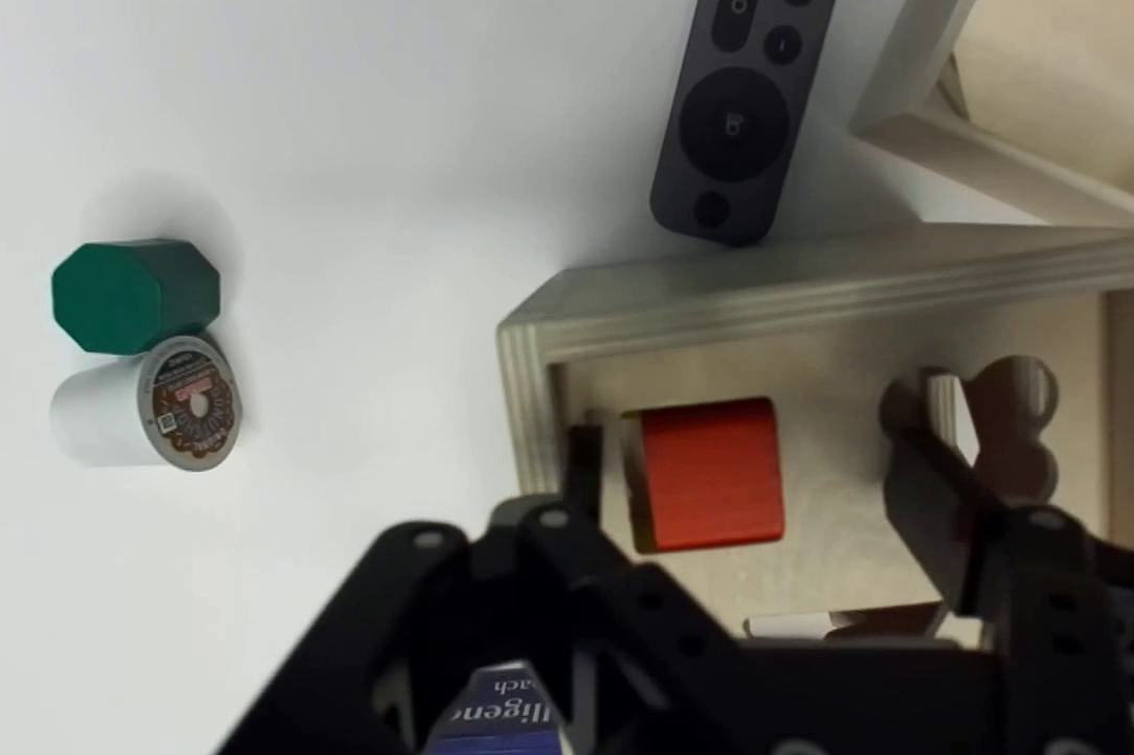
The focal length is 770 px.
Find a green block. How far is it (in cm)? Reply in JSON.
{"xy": [137, 296], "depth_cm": 26.0}
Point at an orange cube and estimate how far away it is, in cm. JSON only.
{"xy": [714, 475], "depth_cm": 16.8}
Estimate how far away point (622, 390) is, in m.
0.178
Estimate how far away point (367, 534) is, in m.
0.323
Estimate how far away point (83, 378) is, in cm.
27.2
